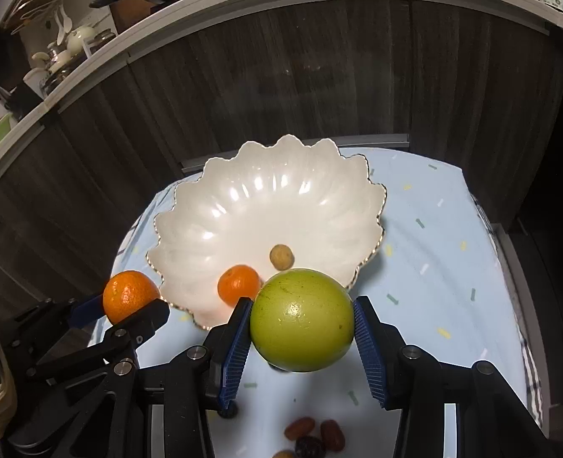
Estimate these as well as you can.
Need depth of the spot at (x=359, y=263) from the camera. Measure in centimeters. 22.8 centimeters
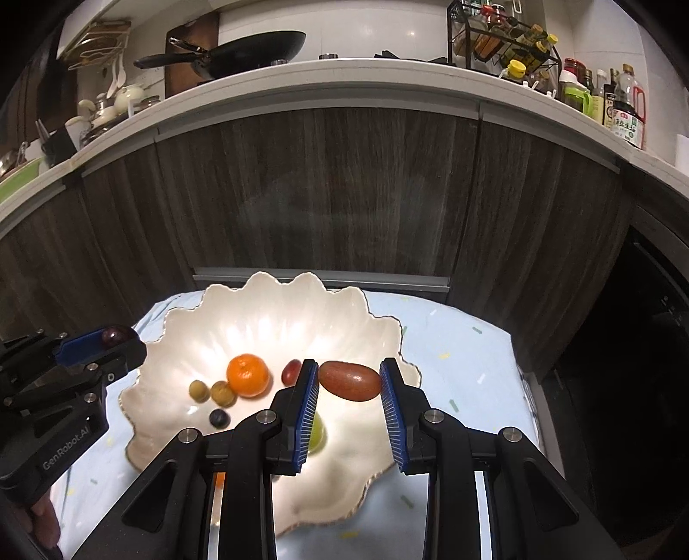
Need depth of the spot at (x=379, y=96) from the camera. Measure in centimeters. 30.9 centimeters
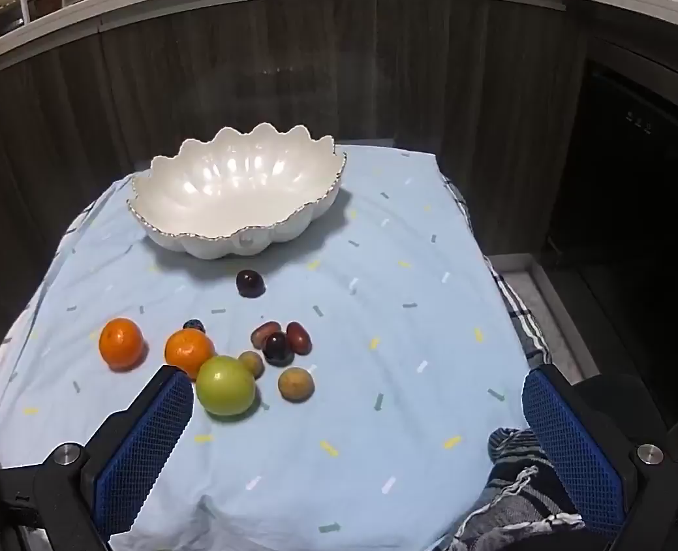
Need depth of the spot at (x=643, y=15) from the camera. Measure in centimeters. 41.7 centimeters
